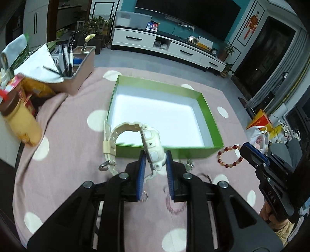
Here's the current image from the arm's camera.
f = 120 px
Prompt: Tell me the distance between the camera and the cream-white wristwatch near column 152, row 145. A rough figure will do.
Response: 0.10 meters.

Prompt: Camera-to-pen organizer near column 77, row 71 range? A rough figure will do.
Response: 0.27 meters.

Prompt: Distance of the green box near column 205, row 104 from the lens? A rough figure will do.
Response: 0.35 meters.

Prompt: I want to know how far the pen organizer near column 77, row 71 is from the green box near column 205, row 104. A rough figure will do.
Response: 0.41 meters.

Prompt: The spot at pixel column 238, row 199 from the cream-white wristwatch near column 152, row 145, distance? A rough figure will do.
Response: 0.08 meters.

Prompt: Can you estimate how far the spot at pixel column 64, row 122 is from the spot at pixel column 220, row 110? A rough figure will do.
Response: 0.60 meters.

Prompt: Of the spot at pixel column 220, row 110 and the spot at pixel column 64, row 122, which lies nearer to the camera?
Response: The spot at pixel column 64, row 122.

